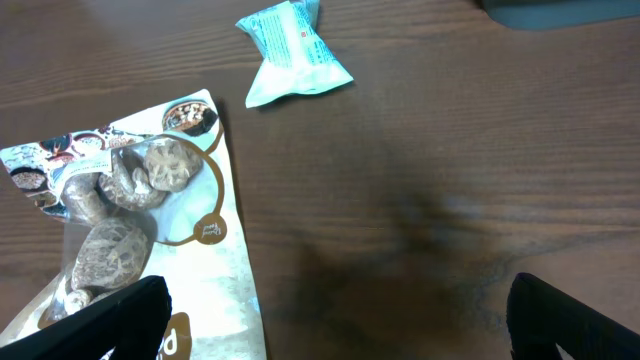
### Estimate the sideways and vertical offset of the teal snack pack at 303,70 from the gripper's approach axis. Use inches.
0.6 inches left; 1.5 inches up.

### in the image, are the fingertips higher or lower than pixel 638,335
Higher.

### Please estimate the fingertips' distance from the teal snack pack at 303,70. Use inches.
8.0 inches.

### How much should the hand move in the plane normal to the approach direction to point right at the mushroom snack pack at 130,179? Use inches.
5.3 inches left; 1.1 inches down.

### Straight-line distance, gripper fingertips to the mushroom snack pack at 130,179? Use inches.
7.6 inches.

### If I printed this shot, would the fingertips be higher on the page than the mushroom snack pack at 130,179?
No.

